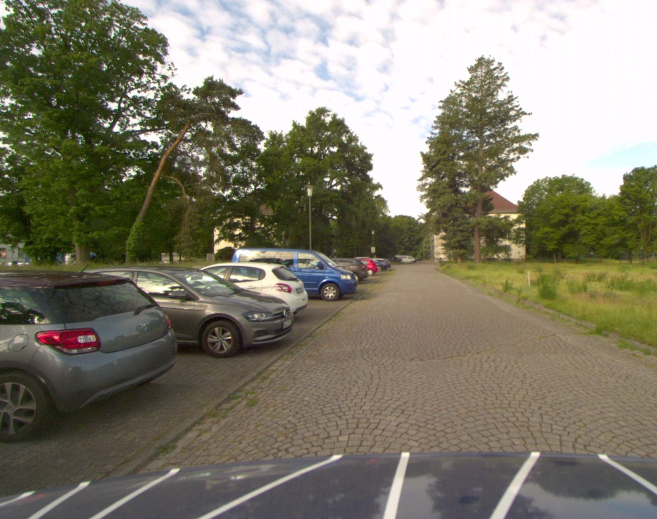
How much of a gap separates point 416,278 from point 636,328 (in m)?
21.2

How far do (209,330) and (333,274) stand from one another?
8046 mm

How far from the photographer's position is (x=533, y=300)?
12.1 m

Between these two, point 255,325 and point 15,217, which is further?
point 15,217

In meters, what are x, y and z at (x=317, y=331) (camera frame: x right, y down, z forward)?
(-0.14, 1.69, 9.28)

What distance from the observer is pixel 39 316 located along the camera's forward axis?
165 inches

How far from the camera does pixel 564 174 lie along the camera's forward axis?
221ft

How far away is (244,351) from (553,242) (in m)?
57.2

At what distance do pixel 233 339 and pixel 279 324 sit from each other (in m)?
0.85

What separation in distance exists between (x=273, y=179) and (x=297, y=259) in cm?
5459

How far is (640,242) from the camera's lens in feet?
120

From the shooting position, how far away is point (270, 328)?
680 cm

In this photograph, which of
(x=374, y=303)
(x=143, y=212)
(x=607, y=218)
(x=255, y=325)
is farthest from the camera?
(x=607, y=218)

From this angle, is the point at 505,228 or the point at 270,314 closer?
the point at 270,314

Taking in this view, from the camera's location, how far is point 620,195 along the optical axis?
123 feet

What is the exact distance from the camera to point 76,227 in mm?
38991

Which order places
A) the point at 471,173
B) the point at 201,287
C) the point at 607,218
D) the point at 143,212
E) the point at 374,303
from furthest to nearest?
the point at 471,173, the point at 607,218, the point at 143,212, the point at 374,303, the point at 201,287

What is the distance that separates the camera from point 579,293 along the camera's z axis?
12.0 meters

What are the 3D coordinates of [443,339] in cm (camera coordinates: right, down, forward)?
(233, 160, 732)

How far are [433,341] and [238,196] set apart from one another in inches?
1857

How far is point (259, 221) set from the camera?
57.5 metres

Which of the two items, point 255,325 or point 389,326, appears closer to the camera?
point 255,325

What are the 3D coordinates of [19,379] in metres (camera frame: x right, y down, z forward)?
(-2.48, 1.00, 3.80)
